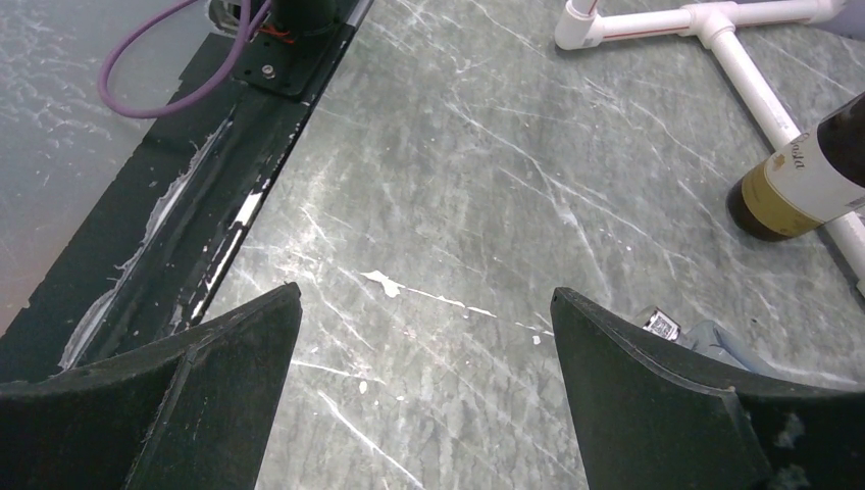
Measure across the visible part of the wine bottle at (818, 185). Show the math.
Physical size ≈ 7.1 cm
Edge pixels: (789, 143), (839, 216)
Size in pixels = √((839 − 789)² + (216 − 143)²) = 88 px
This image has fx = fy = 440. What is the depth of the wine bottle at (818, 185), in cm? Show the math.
Distance from the camera = focal length × physical size / size in pixels = 440 × 7.1 / 88 = 35.5 cm
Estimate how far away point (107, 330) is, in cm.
32.3
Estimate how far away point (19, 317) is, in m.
0.317
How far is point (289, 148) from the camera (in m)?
0.407
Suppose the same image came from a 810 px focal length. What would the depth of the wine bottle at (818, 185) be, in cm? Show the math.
Distance from the camera = focal length × physical size / size in pixels = 810 × 7.1 / 88 = 65.4 cm
